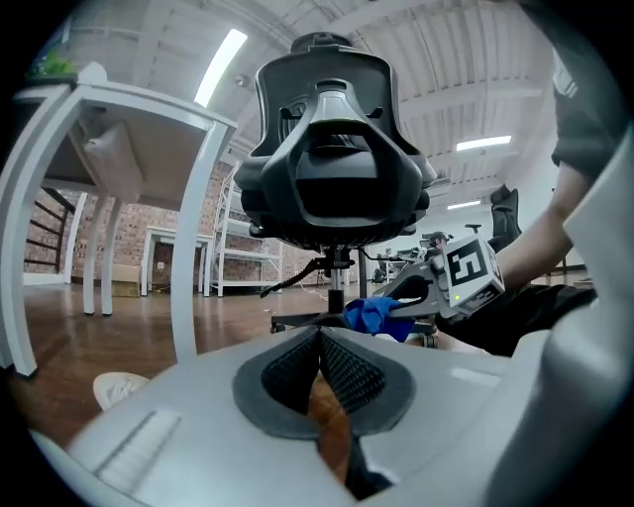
The scene depth at pixel (294, 260) is 352.3 cm.
Depth-wise, of pixel (198, 172) and pixel (356, 220), the nearer is pixel (356, 220).
Along the camera's viewing axis, the black high-backed office chair near (332, 150) is 21.4 cm out.
